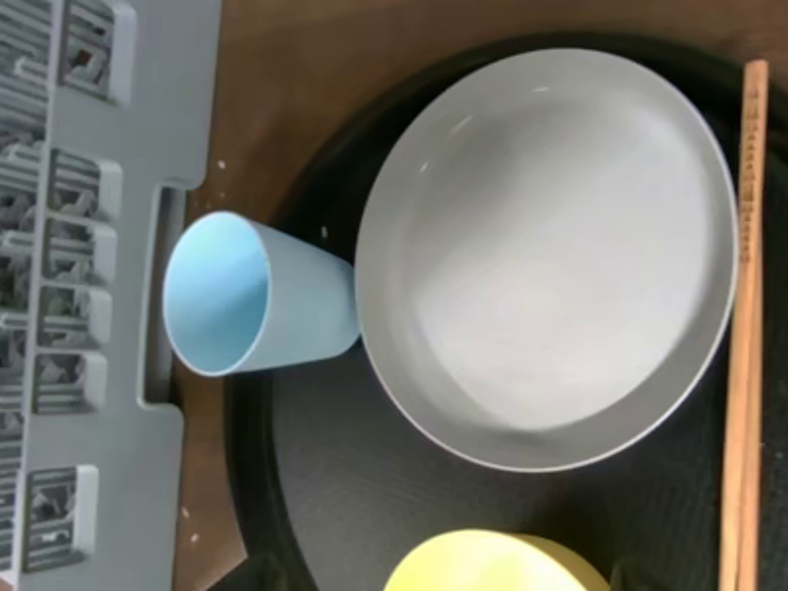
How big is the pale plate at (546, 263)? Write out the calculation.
Physical size ~ 18.5 cm
Edges: (546, 52), (546, 469)
Size in pixels = 469 - 52 = 417 px
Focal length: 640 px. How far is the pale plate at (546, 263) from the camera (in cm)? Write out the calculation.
Distance from the camera = focal length * physical size / size in pixels = 640 * 18.5 / 417 = 28.4 cm
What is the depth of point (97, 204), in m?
0.399
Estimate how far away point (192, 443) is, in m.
0.447
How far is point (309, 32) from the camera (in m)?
0.398
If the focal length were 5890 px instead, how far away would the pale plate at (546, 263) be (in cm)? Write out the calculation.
Distance from the camera = focal length * physical size / size in pixels = 5890 * 18.5 / 417 = 261.3 cm
